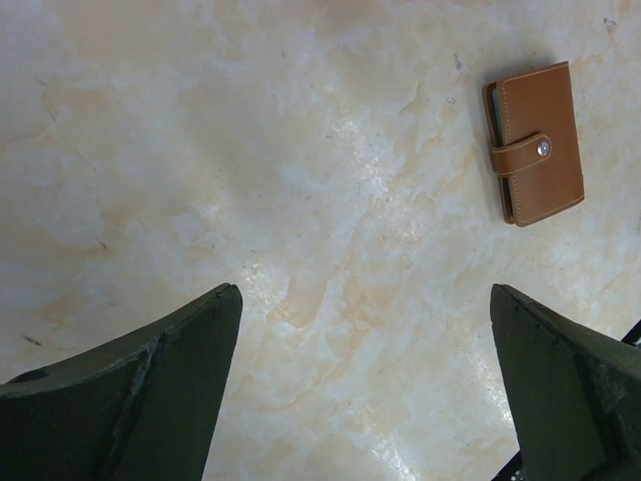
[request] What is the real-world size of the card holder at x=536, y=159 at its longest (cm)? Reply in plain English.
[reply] The longest measurement of the card holder at x=536, y=159 is around 10.3 centimetres.
